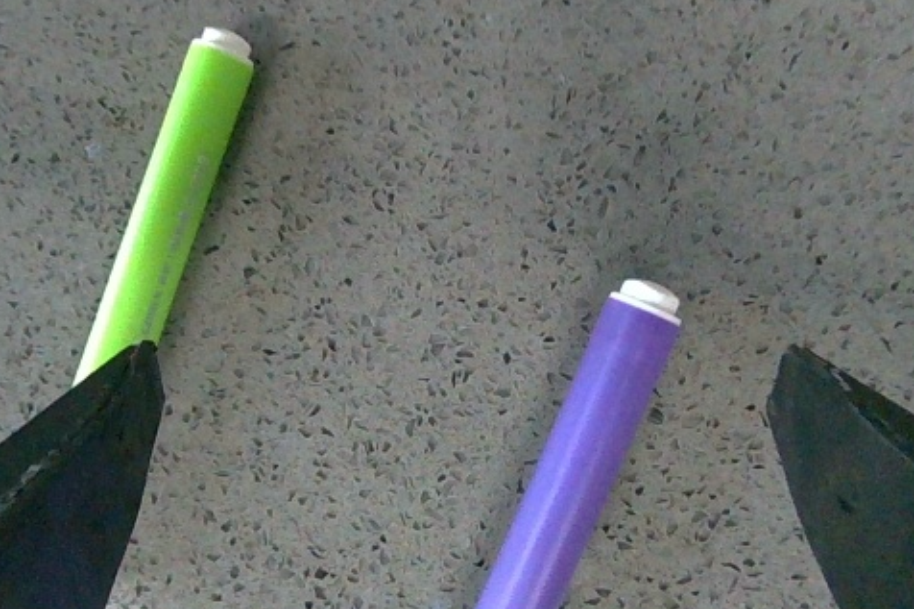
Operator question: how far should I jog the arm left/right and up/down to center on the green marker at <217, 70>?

left: 0.047 m, up: 0.012 m

